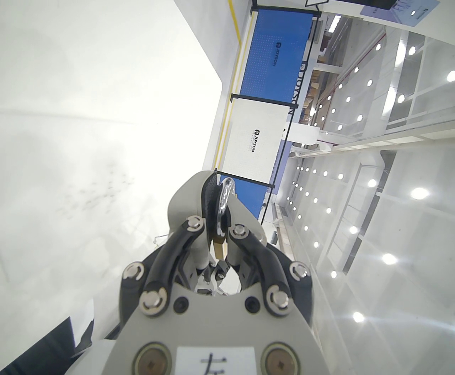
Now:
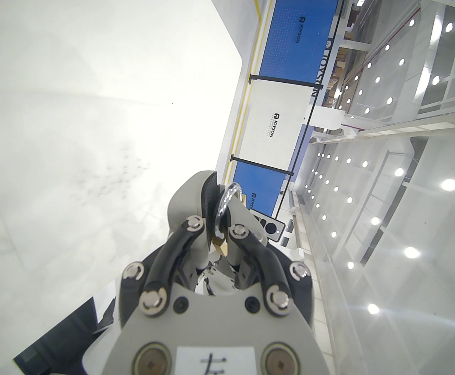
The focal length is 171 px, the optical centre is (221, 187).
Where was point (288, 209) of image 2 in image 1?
[271, 221]
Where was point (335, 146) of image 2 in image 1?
[312, 159]
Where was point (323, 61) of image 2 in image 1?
[298, 83]
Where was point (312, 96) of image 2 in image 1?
[289, 114]
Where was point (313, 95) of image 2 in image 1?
[290, 113]
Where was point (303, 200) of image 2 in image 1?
[286, 212]
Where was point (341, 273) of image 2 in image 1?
[325, 282]
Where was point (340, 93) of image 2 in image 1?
[314, 111]
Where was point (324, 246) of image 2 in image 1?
[307, 256]
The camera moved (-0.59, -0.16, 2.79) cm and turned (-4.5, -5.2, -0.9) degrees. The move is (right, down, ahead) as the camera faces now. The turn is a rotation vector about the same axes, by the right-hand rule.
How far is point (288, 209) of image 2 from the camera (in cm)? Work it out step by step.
In image 1: (271, 221)
Lens distortion: small
Without the rotation = (271, 221) rotated by (4.5, 5.2, 0.9) degrees = (287, 209)
Parallax in x = 287 - 288 = -1 px, too small to triangulate
Depth by eye ≈ 824.6 cm
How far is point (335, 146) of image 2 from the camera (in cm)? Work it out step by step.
In image 1: (312, 159)
Lens distortion: small
Without the rotation = (312, 159) rotated by (4.5, 5.2, 0.9) degrees = (335, 145)
Parallax in y = 145 - 146 = -1 px, too small to triangulate
Depth by eye ≈ 802.4 cm
